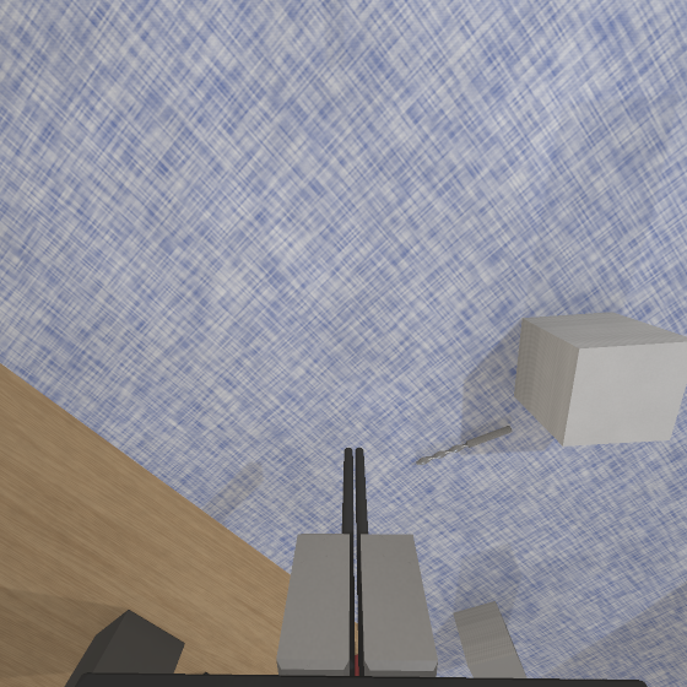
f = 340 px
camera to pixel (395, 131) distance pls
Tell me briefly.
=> It's about 15.9 cm away.
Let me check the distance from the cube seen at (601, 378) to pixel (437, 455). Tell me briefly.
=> Roughly 10.4 cm.
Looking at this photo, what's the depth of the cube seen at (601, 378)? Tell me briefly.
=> About 14.7 cm from the camera.
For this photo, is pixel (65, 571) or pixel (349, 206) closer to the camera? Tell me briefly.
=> The nearer one is pixel (349, 206).
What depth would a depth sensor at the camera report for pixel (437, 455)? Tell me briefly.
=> I'd estimate 21.6 cm.
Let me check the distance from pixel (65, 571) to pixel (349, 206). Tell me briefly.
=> Around 190.8 cm, point to point.
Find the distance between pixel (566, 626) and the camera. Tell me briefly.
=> That's 27.5 cm.
